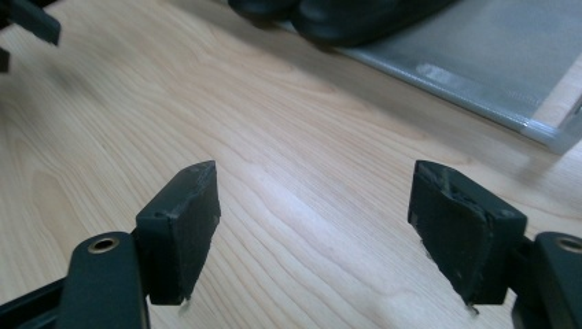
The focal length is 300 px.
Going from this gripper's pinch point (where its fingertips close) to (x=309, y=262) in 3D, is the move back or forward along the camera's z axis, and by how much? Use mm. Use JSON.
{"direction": "forward", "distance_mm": 67}

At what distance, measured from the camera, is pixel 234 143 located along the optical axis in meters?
0.240

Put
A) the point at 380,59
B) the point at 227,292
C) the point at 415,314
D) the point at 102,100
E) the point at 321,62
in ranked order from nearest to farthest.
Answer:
the point at 415,314
the point at 227,292
the point at 380,59
the point at 321,62
the point at 102,100

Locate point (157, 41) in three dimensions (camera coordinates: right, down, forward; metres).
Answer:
(-0.155, -0.143, 0.346)

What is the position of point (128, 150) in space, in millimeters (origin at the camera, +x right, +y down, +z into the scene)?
(-139, -12, 255)

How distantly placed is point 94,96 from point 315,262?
0.283 metres

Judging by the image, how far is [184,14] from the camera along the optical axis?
371 mm

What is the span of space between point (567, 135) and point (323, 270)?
174 mm

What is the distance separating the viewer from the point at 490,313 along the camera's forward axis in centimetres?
14.6

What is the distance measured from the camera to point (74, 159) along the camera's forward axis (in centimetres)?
26.0

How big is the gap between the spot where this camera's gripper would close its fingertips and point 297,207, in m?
0.091

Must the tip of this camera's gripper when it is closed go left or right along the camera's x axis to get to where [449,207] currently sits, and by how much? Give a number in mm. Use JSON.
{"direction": "right", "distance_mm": 33}

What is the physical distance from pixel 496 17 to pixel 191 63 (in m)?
0.295

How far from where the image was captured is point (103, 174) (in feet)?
0.801

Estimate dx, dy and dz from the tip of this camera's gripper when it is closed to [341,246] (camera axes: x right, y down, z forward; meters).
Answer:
(0.022, 0.043, 0.069)

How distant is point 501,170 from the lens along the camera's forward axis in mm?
192

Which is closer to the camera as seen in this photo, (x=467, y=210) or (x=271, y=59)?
(x=467, y=210)

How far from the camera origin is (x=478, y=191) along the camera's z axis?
0.078 metres

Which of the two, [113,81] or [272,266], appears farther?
[113,81]

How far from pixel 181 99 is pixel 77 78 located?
0.146 metres

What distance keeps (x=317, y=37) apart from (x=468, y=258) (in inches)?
8.95

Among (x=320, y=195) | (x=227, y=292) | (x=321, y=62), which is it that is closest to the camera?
(x=227, y=292)

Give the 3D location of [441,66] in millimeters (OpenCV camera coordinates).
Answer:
(124, -81, 244)

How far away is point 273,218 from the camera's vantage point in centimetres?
19.9

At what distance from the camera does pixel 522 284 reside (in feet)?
0.213

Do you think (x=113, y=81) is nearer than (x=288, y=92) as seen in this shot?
No

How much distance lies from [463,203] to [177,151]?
0.220 metres
